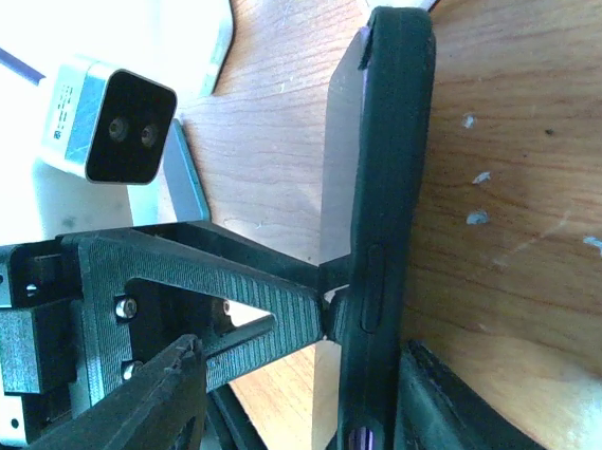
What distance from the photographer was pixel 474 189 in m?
0.116

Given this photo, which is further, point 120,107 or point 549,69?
point 120,107

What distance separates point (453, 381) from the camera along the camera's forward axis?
0.073 m

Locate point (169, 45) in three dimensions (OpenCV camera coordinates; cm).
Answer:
(-14.6, -19.9, 44.8)

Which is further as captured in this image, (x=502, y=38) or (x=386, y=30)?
(x=502, y=38)

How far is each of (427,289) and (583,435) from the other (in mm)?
52

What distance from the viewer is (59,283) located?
139 millimetres

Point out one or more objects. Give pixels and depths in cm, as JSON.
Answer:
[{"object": "black phone case", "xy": [393, 163], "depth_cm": 8.0}]

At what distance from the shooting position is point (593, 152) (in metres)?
0.089

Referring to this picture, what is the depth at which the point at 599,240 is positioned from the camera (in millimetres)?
89

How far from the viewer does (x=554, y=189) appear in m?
0.096

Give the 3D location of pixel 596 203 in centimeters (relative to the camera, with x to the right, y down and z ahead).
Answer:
(6.3, -0.5, 8.9)

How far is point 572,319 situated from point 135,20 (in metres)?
0.634

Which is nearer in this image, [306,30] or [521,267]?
[521,267]

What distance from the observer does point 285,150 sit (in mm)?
216

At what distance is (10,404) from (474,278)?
0.145 m

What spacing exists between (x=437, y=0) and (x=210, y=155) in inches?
9.56

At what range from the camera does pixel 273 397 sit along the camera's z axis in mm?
245
